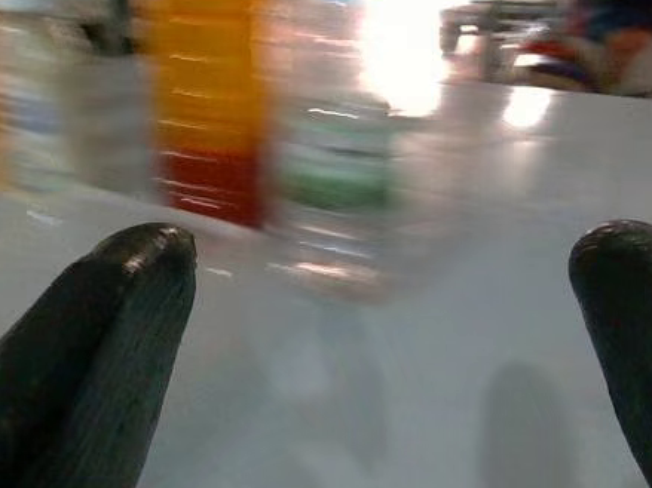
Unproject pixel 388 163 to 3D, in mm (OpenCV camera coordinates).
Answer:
(27, -34, 252)

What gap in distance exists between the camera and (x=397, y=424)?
20.3cm

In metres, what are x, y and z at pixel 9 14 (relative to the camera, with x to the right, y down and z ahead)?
(-0.171, -0.124, 0.319)

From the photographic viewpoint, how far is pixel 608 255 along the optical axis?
0.290 feet

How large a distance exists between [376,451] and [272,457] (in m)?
0.03

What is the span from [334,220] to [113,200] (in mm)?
158

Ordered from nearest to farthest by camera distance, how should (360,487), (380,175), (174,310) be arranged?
(174,310)
(360,487)
(380,175)

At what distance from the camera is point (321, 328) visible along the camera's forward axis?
0.25m

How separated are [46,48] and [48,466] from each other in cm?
33.3

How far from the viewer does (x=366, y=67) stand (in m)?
0.24

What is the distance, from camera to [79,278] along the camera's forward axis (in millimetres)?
74

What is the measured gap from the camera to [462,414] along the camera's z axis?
20.5 cm

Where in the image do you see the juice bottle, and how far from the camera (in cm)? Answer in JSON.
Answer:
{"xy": [205, 51], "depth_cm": 27.5}

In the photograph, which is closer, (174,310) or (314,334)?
(174,310)

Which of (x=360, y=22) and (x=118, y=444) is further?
(x=360, y=22)

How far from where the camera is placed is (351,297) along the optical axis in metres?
0.26

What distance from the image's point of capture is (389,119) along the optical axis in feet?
0.78
